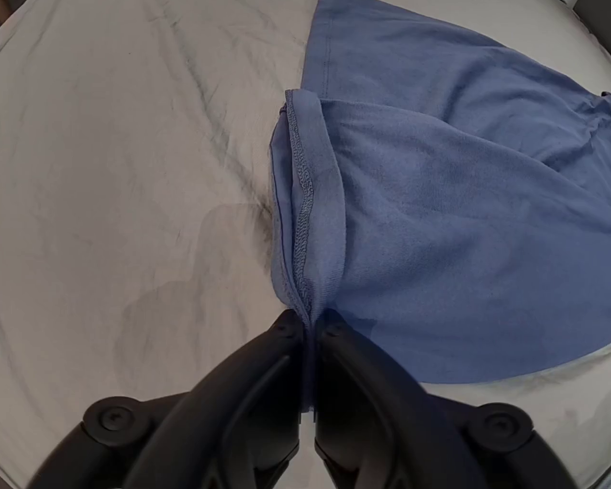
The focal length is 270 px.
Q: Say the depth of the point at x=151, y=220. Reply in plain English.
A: Maybe 5.4 inches.
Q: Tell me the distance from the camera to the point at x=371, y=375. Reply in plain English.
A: 2.8 inches, roughly.
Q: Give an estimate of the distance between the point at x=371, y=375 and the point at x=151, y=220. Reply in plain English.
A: It's about 5.2 inches.
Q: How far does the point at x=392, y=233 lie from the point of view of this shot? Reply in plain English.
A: Depth: 6.2 inches.
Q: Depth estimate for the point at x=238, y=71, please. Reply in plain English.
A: 6.4 inches or so.
